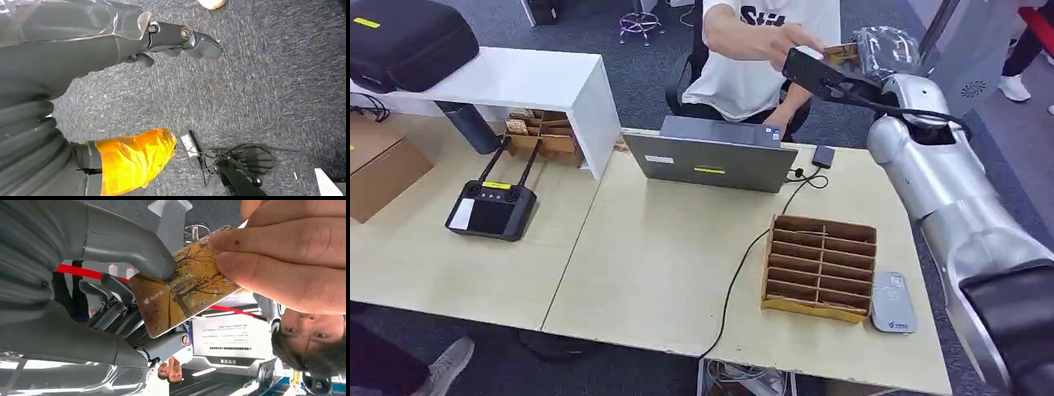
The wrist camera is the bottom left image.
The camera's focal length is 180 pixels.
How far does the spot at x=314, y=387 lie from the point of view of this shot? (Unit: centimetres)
It's roughly 147.3 cm from the lens.
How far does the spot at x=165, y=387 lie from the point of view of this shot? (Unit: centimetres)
It's roughly 361.3 cm from the lens.
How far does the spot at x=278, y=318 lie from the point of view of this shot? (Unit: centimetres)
It's roughly 154.1 cm from the lens.
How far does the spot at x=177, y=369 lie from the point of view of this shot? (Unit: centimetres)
It's roughly 217.6 cm from the lens.
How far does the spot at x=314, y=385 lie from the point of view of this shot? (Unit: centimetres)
It's roughly 147.4 cm from the lens.
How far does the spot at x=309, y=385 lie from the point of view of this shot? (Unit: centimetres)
It's roughly 149.0 cm from the lens.
